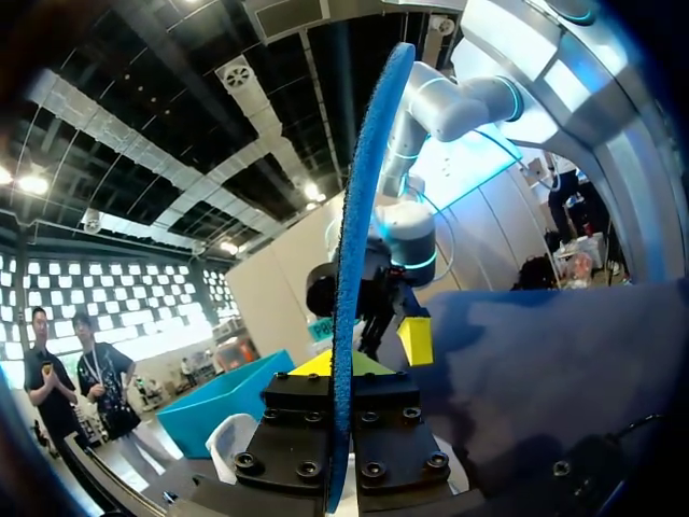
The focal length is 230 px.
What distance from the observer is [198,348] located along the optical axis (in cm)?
628.2

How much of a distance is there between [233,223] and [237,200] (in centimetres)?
142.3

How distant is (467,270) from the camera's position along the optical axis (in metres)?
2.082

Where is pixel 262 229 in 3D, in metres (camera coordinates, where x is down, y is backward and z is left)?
(-1.240, -7.877, 2.930)

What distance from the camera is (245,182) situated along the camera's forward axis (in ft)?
20.408

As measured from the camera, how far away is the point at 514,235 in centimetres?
200.0

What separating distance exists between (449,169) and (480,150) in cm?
33.2

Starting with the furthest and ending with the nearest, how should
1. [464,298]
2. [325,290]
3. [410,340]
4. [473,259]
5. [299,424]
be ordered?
[473,259] → [464,298] → [325,290] → [410,340] → [299,424]

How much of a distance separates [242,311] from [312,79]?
5082mm

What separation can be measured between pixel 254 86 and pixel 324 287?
5213 mm

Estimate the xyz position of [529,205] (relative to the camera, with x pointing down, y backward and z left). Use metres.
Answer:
(-0.692, -1.946, -2.191)

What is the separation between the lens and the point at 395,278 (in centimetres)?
23.0

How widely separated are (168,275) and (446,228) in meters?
8.654

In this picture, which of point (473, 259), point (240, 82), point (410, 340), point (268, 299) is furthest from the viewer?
point (240, 82)

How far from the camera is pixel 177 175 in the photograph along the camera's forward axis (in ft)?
13.932

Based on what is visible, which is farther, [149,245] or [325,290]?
[149,245]

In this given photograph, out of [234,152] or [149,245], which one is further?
[149,245]

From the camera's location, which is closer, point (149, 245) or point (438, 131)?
point (438, 131)

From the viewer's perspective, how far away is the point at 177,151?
3835mm

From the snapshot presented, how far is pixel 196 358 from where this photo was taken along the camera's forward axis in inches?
233.84

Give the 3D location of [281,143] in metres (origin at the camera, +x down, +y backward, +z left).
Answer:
(-3.215, -5.339, 1.635)

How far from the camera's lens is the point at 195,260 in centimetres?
776.6

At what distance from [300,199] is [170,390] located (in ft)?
26.044
